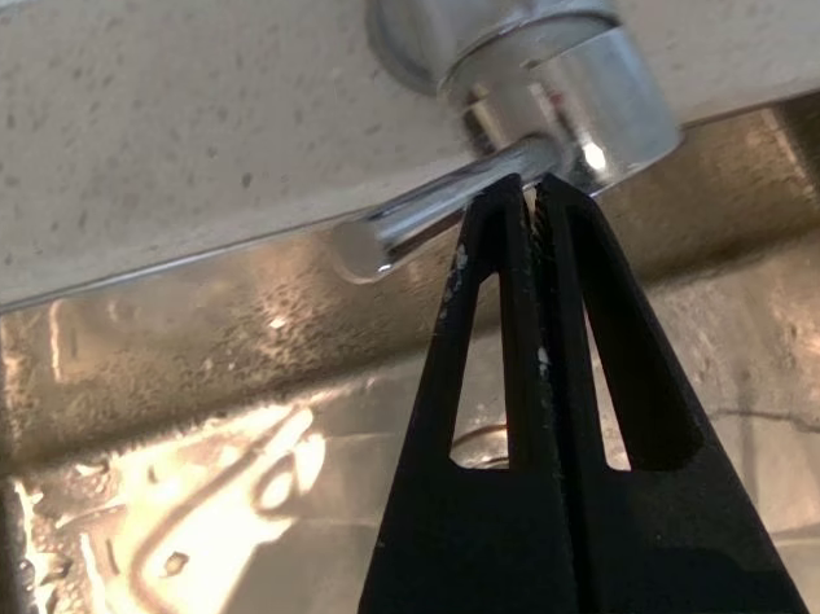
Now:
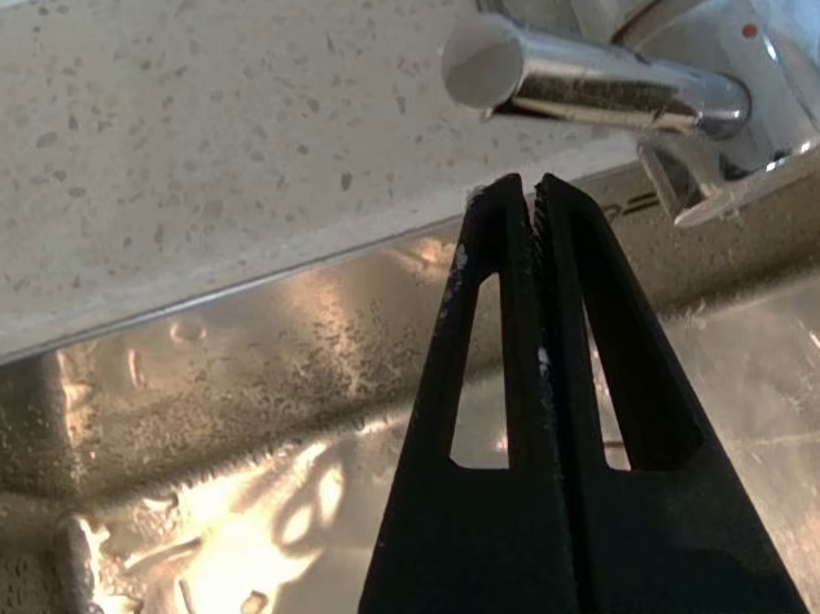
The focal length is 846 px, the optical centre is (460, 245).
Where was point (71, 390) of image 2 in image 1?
[8, 357]
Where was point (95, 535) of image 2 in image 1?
[29, 497]
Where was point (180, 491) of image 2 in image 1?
[111, 458]
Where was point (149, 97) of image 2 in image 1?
[79, 101]
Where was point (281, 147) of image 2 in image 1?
[193, 148]
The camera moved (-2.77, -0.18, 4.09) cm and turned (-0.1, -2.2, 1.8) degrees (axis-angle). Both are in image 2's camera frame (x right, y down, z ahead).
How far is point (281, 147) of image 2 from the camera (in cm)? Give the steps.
Same point in image 1: (193, 148)
Lens distortion: small
With the camera's turn undone = (193, 148) rotated by (0.1, 2.2, -1.8) degrees = (225, 155)
Shift in x = 225 - 281 = -56 px
Pixels from centre = 225 - 460 = -235 px
Depth = (focal length * move right - pixels from centre * move ahead) / shift = (846 * (-2.77) - (-235) * 4.09) / (-56) = (-2343.42 - (-961.15)) / (-56) = -1382.27 / (-56) = 24.7 cm
